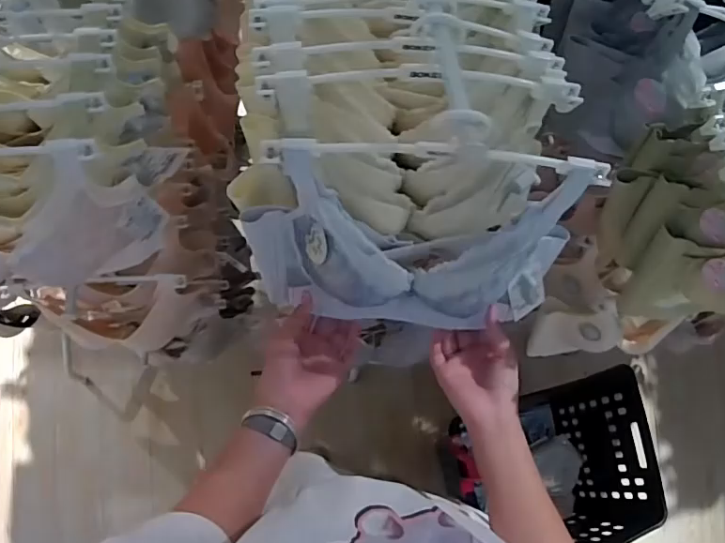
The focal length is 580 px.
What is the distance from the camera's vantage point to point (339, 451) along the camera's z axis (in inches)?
58.32

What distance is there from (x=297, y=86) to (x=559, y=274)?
593mm

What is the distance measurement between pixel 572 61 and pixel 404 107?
0.242 meters

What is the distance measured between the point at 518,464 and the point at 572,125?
41.5cm

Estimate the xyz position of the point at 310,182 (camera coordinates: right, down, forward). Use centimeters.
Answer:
(-3.9, -6.8, 43.9)

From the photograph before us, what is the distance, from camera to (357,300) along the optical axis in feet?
1.823

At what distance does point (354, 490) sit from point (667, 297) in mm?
400

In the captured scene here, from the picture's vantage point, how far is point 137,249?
23.01 inches

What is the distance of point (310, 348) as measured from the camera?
0.599 meters

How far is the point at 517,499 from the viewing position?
51.2 cm

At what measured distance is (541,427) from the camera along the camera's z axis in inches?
55.12

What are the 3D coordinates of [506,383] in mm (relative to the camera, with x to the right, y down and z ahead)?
(151, 114, 579)

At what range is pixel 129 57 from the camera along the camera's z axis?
556mm

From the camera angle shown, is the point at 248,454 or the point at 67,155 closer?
the point at 67,155

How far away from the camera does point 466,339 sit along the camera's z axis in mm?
644

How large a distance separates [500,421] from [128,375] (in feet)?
4.022

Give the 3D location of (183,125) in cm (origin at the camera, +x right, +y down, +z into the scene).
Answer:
(-28.6, -23.9, 88.7)

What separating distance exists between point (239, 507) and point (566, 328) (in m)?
0.570

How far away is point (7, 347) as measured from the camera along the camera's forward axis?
4.798 feet
